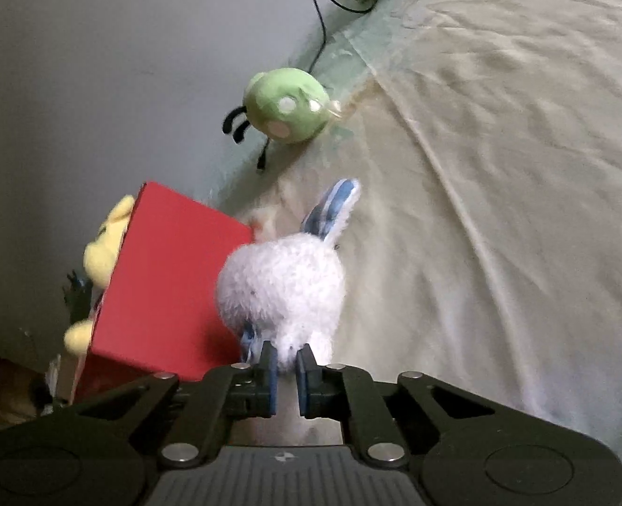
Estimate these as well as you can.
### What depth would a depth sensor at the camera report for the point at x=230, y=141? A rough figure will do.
70 centimeters

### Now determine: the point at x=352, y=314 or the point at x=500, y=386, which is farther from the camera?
The point at x=352, y=314

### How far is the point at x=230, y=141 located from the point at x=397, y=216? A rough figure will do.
57 centimeters

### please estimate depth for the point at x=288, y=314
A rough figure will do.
15 centimeters

